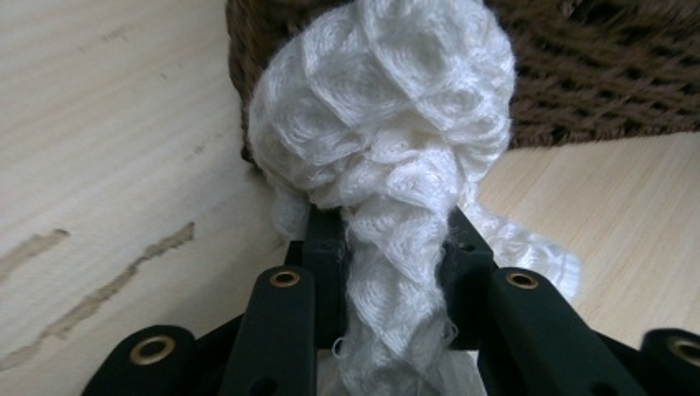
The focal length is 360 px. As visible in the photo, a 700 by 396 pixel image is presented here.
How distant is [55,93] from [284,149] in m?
0.106

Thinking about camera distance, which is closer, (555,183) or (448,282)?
(448,282)

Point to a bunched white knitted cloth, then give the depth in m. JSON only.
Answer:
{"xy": [380, 124], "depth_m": 0.070}

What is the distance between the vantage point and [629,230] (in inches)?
6.21

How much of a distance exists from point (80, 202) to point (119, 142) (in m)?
0.024

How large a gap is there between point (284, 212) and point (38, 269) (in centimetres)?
7.8

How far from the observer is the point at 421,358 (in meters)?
0.072

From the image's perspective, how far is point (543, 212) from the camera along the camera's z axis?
151 millimetres

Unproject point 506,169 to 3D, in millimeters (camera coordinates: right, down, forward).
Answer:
(68, -13, 155)

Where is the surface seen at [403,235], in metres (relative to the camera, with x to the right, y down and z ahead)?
(0.011, 0.007, 0.072)

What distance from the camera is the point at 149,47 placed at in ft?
0.455

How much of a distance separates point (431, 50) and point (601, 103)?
0.109 meters

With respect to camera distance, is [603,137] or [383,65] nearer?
[383,65]

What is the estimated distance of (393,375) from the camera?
0.071 metres

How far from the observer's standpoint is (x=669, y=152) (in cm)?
18.0

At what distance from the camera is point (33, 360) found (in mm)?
99

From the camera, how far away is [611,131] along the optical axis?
16.3 cm

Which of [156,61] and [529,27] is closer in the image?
[529,27]
